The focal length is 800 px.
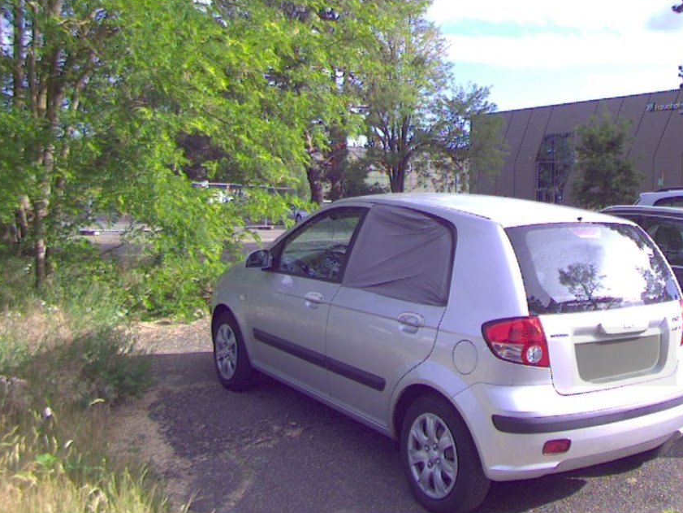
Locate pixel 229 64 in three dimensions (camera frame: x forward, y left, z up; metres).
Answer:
(6.71, 0.92, 1.55)

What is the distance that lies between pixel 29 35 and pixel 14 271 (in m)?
2.60

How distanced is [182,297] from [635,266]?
19.0ft

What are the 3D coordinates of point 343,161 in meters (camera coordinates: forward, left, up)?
(45.23, -0.18, 5.19)

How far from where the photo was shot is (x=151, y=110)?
6.54 meters

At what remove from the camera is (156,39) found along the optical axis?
6.00 metres

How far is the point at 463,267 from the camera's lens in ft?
12.7

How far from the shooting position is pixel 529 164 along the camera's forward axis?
240 feet

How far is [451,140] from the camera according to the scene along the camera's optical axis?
4669 centimetres

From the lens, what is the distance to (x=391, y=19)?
9529mm

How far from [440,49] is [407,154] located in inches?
260

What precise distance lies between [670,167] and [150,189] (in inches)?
2359

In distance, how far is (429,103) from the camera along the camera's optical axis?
46.1 meters

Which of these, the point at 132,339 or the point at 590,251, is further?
the point at 132,339

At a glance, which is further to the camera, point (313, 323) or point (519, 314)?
point (313, 323)

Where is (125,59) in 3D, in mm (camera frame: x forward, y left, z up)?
(6716, 1776, 1572)

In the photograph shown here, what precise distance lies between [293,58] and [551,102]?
64571mm

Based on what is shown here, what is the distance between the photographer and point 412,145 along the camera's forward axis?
4480cm

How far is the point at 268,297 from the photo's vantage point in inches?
203

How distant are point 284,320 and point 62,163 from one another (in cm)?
394

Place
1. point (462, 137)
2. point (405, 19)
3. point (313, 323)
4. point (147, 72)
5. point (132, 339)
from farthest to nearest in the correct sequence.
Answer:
1. point (462, 137)
2. point (405, 19)
3. point (132, 339)
4. point (147, 72)
5. point (313, 323)

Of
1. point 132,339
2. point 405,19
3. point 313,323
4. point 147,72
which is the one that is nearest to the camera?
point 313,323

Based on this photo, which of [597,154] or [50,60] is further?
[597,154]
